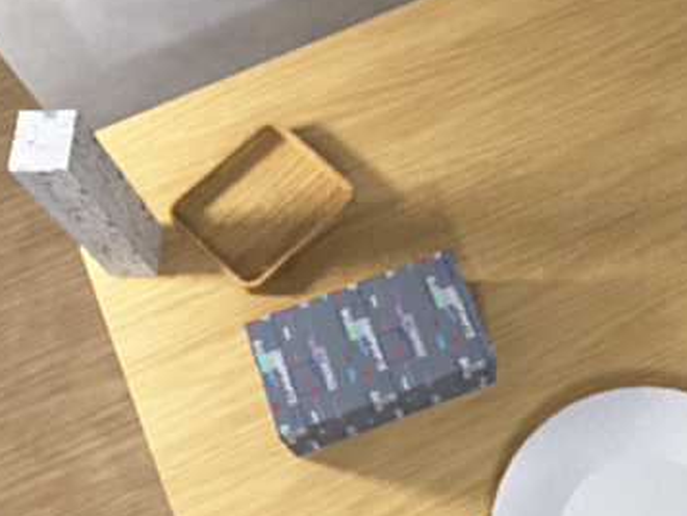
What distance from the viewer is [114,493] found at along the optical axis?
61.78 inches

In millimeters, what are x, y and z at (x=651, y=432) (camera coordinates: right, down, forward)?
(237, 134, 702)

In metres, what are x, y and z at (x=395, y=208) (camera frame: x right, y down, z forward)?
(0.046, -0.043, 0.827)

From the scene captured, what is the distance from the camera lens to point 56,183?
2.260 ft

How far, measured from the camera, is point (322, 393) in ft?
2.285

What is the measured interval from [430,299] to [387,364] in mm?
61

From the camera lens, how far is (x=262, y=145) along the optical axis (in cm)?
87.0

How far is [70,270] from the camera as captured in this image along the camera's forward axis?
5.767 feet

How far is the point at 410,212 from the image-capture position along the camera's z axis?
0.823 metres

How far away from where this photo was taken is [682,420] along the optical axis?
2.290 ft

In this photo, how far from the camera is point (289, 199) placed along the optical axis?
0.842m

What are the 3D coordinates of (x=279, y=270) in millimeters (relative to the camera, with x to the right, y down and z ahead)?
(-53, 11, 804)

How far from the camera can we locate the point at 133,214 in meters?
0.785
